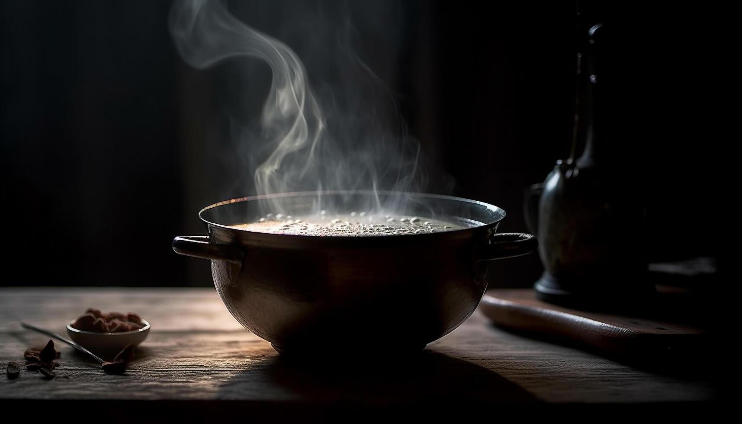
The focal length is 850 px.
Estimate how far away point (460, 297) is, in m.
0.660
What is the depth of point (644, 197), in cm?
80.6
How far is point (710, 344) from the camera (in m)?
0.697
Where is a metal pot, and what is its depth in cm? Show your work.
Location: (351, 271)
Endpoints: (176, 250), (535, 247)
Size in the image = √((535 - 176)² + (250 - 247)²) = 359 px
Real size ≈ 27.3 cm
Distance from the camera = focal length × real size / size in the image = 850 × 27.3 / 359 = 64.6 cm
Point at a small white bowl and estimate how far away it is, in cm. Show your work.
Location: (107, 338)
Endpoints: (70, 338), (146, 337)
Size in the image = √((146 - 70)² + (338 - 337)²) = 76 px
Real size ≈ 6.6 cm
Distance from the camera = focal length × real size / size in the image = 850 × 6.6 / 76 = 73.8 cm
